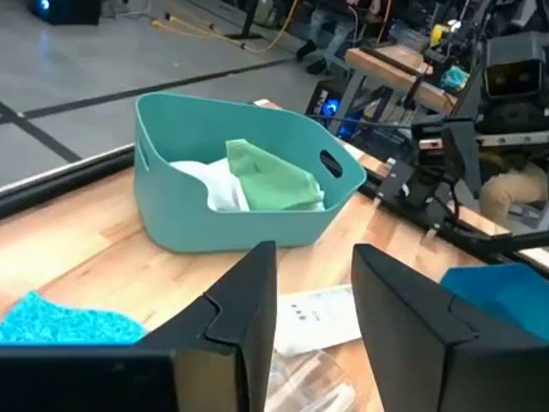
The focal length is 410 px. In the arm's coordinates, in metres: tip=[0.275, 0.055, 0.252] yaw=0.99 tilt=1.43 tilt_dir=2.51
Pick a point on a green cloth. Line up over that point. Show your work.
Green cloth: at (281, 187)
Spot straight below the gripper: below the picture
Offset right in the picture ≈ 0.049 m
Offset up in the picture ≈ 0.374 m
Picture right, in the arm's axes = (cos(yaw), sin(yaw)) = (cos(0.99), sin(0.99)) = (0.549, 0.836)
Picture up, in the arm's axes = (-sin(yaw), cos(yaw)) = (-0.836, 0.549)
Move = offset right * picture right + offset up * picture up = 0.049 * (0.549, 0.836) + 0.374 * (-0.836, 0.549) = (-0.286, 0.246) m
Goal = tip + move = (0.275, 0.055) + (-0.286, 0.246) = (-0.011, 0.301) m
Distance to move = sqrt((-0.286)^2 + 0.246^2) = 0.377 m
Already lined up (within 0.02 m)? 0.377 >= 0.02, so no
